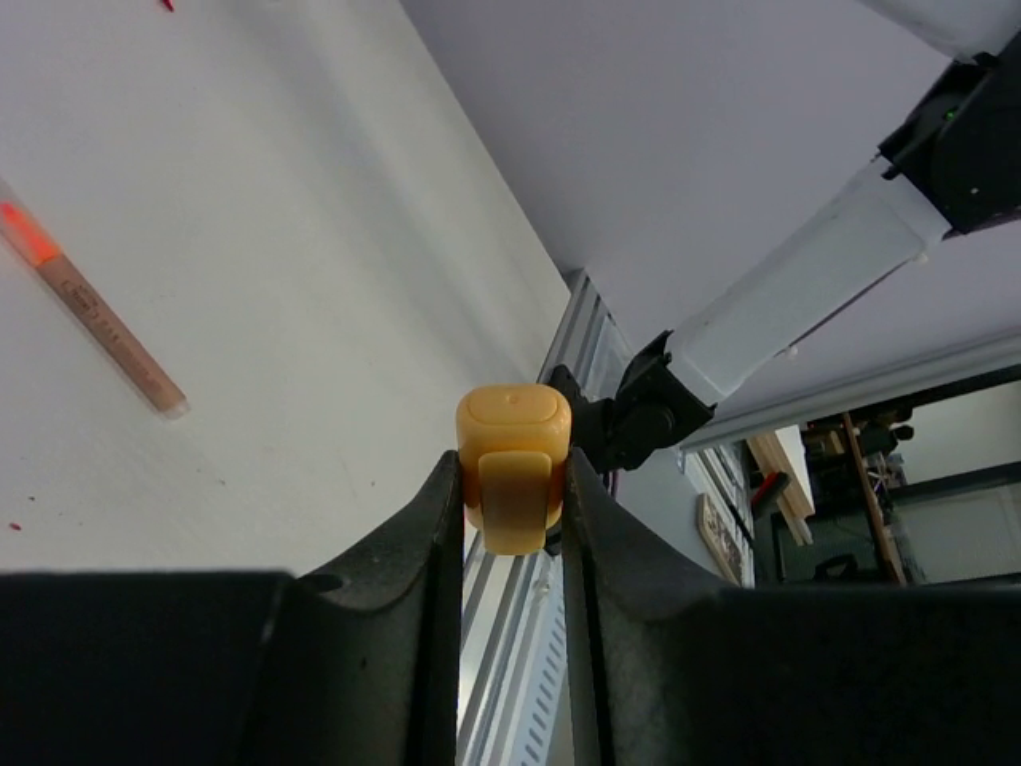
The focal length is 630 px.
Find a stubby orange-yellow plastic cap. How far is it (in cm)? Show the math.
Location: (511, 463)
Edge pixels: (463, 469), (563, 469)
Size in pixels = 563 − 463 = 100 px
True size ≈ 2.1 cm
Distance from the camera = focal length × true size ÷ size in pixels = 630 × 2.1 ÷ 100 = 13.2 cm
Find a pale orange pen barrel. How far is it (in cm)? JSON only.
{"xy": [96, 311], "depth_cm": 26.0}
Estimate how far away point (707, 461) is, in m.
1.006
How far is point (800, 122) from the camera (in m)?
0.644
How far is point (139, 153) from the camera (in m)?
0.310
